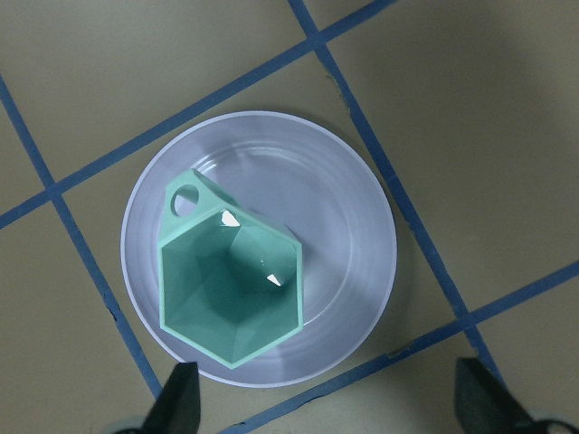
| Up/down to aim the jaws at the plate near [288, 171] (camera frame) | up |
| end effector lateral offset to the plate | left: 1.7 centimetres |
